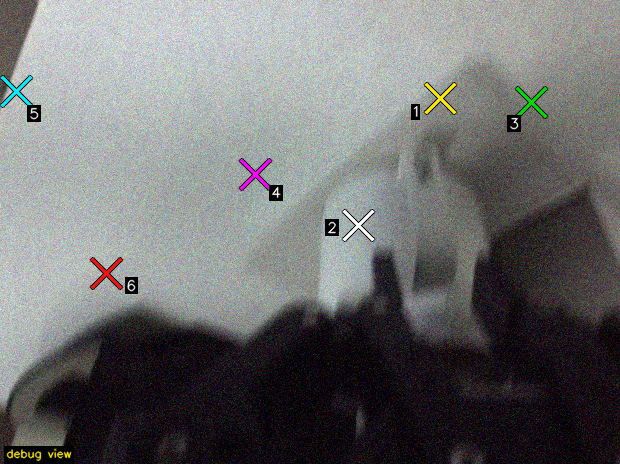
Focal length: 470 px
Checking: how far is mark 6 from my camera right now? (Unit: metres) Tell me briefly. Around 0.372 meters.
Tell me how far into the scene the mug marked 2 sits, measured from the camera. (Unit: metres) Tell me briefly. The camera is 0.209 meters from the mug marked 2.
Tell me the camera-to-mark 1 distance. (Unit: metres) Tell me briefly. It's about 0.200 meters away.
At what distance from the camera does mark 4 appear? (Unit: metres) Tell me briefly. Its depth is about 0.276 meters.
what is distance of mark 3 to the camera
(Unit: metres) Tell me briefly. Close to 0.222 meters.
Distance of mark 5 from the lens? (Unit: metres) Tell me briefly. It's roughly 0.247 meters from the lens.
